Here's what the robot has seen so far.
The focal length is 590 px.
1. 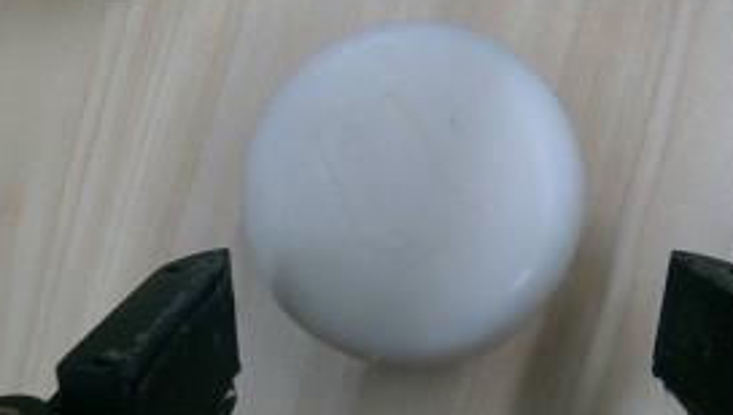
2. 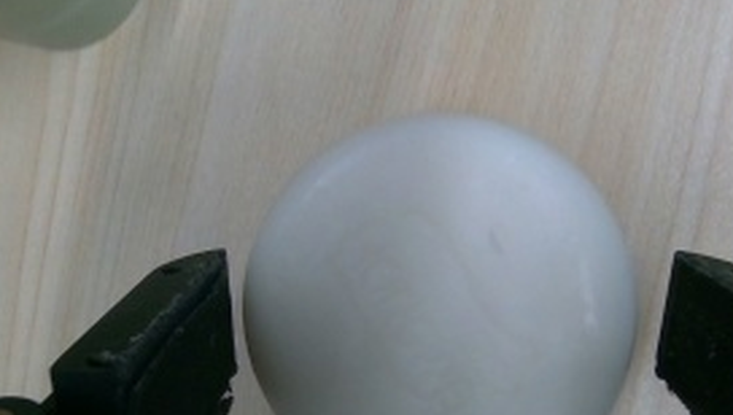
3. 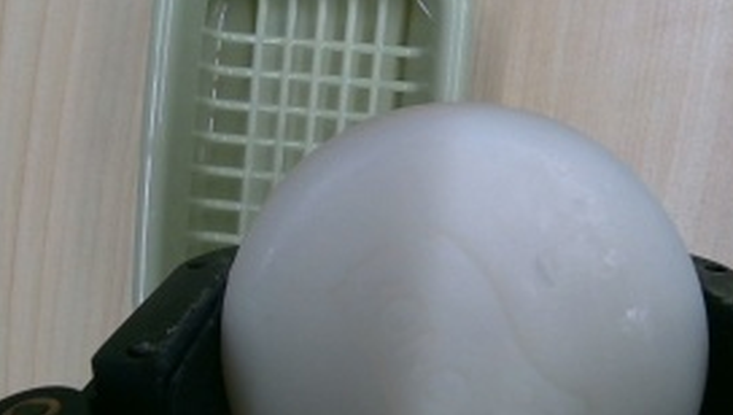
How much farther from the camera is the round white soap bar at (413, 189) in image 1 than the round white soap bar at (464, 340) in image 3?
3.7 cm
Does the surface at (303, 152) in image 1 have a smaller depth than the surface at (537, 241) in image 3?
no
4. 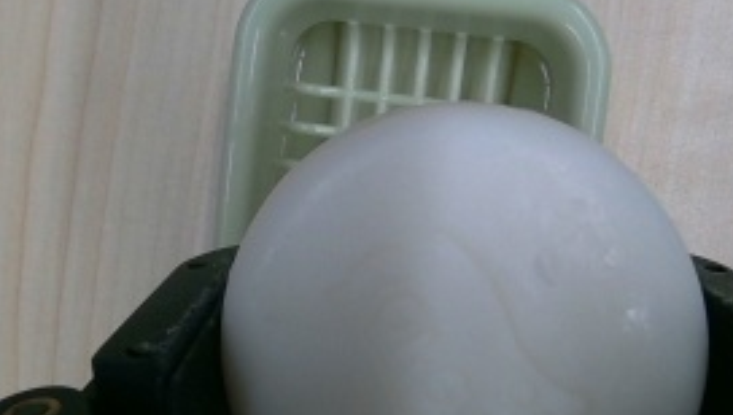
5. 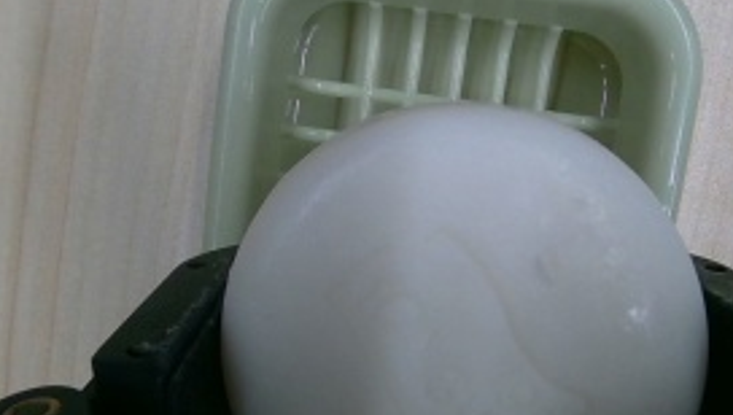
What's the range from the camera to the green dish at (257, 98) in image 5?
10.7 cm
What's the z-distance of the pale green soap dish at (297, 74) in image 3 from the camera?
17.2 cm
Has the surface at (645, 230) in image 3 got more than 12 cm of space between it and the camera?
no
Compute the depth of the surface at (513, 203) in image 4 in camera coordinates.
6.7 cm
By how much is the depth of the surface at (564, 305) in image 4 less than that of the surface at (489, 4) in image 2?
6.2 cm
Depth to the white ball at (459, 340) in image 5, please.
6.6 cm
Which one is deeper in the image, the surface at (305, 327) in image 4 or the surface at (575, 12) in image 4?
the surface at (575, 12) in image 4
